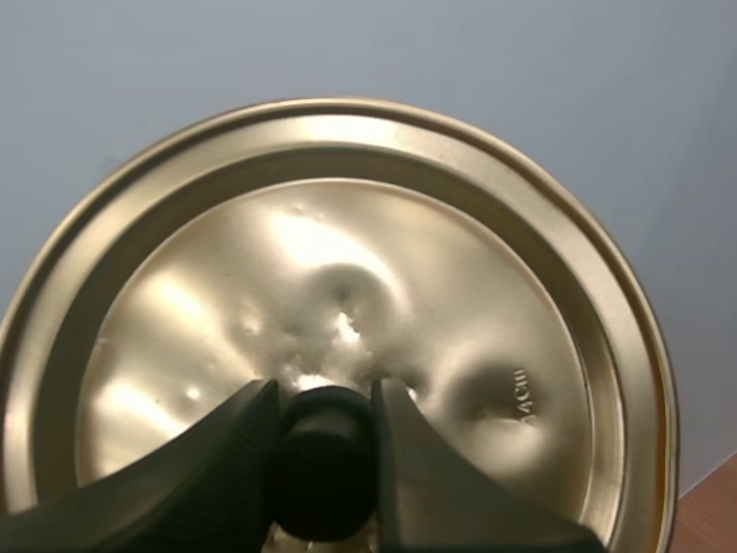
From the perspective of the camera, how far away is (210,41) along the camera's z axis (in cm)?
28.3

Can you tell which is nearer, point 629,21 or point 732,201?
point 629,21

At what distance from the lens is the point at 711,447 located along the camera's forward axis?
555mm

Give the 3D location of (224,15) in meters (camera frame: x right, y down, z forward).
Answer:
(-0.078, -0.141, 0.281)

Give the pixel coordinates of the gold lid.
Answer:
(347, 251)

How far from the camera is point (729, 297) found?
1.564 ft

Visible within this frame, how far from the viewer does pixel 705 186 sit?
1.369 feet

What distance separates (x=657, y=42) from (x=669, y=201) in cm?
12.2

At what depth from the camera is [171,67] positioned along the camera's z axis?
0.28 metres

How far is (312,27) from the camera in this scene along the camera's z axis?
29.4cm

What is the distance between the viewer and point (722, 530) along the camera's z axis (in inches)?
20.47

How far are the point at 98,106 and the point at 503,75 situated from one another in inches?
9.32

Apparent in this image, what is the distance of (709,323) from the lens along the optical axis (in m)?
0.48

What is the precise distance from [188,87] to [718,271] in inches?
17.97

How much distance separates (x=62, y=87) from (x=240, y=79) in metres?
0.09

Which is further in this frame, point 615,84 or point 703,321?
point 703,321

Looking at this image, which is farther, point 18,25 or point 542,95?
point 542,95

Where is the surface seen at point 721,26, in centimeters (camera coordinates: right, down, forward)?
(25.8, -18.3, 37.1)
